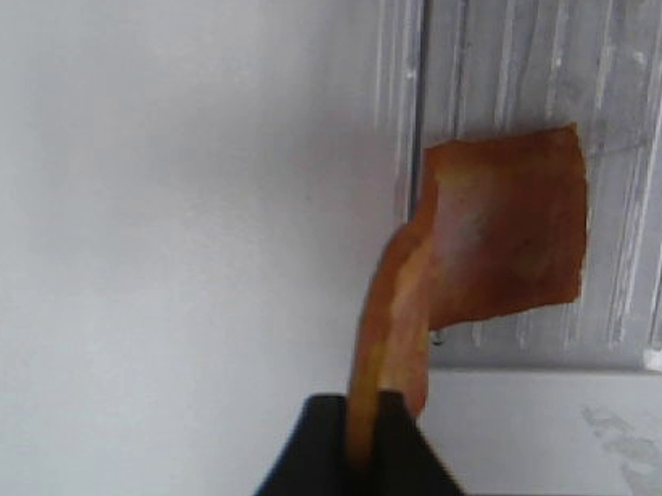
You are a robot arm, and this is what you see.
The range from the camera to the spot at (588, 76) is 17.8 cm.
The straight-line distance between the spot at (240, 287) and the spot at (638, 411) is 10.8 cm.
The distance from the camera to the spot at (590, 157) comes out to 18.4 cm.
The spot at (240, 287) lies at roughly 19.2 cm from the camera.
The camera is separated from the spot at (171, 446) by 20.5 cm.
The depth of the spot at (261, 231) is 18.7 cm.
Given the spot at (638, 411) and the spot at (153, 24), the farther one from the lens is the spot at (638, 411).
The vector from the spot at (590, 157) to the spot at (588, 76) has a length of 1.9 cm.
